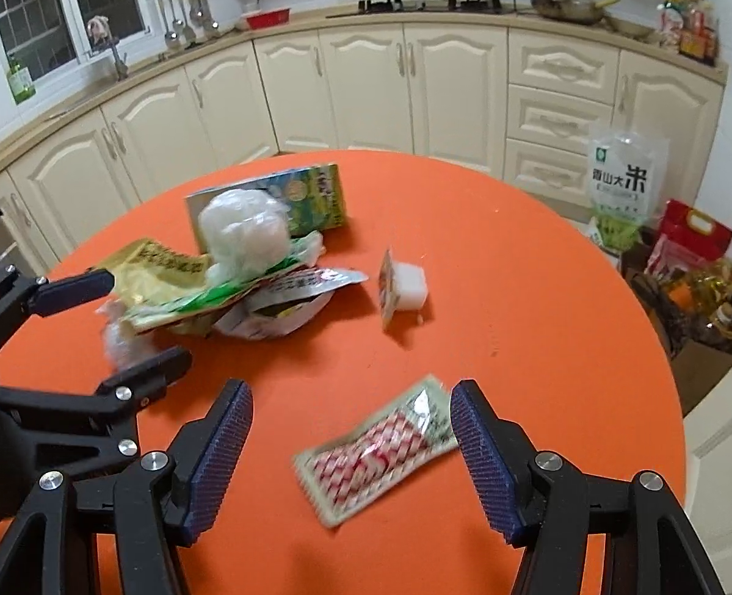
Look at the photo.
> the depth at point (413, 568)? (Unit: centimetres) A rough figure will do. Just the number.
12
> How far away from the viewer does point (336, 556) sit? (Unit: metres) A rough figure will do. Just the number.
0.13
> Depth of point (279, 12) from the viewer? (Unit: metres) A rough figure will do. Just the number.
1.57
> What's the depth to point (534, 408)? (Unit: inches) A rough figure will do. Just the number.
7
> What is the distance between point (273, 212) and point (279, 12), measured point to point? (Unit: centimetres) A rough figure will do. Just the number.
206
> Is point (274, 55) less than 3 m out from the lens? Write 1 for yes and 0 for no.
1
